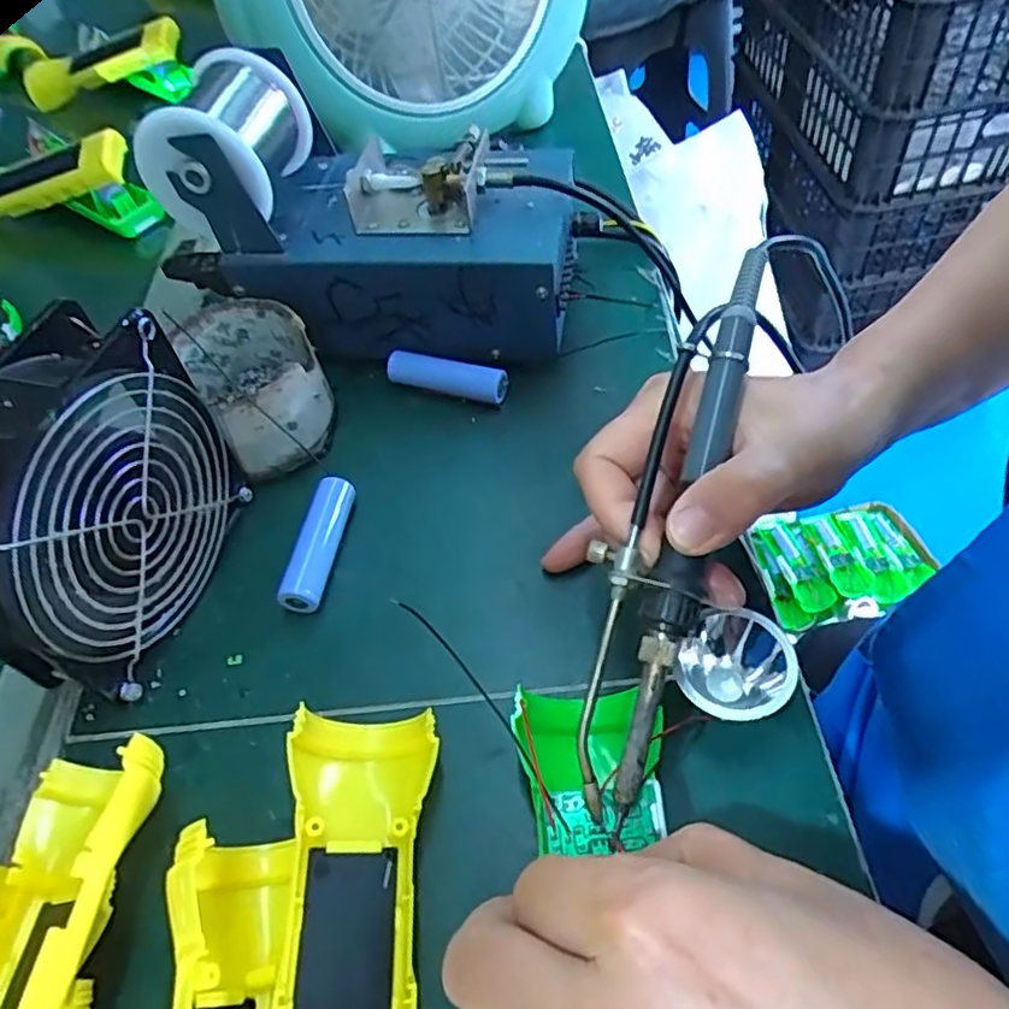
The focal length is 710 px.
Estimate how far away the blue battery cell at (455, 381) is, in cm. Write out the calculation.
Edges: (386, 366), (508, 389)
True size parallel to the image plane ≈ 6.8 cm
Size in pixels = √((508 − 386)² + (389 − 366)²) = 124 px
Depth = focal length × true size / size in pixels = 710 × 6.8 / 124 = 38.9 cm
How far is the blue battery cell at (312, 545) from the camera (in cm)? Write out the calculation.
Edges: (338, 477), (293, 612)
True size parallel to the image plane ≈ 6.7 cm
Size in pixels = √((338 − 293)² + (612 − 477)²) = 142 px
Depth = focal length × true size / size in pixels = 710 × 6.7 / 142 = 33.5 cm
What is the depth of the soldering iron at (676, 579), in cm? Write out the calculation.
Edges: (720, 307), (614, 841)
True size parallel to the image plane ≈ 19.2 cm
Size in pixels = √((720 − 614)² + (841 − 307)²) = 544 px
Depth = focal length × true size / size in pixels = 710 × 19.2 / 544 = 25.1 cm
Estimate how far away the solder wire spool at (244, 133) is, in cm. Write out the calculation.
Edges: (291, 81), (167, 213)
True size parallel to the image plane ≈ 9.1 cm
Size in pixels = √((291 − 167)² + (213 − 81)²) = 181 px
Depth = focal length × true size / size in pixels = 710 × 9.1 / 181 = 35.7 cm
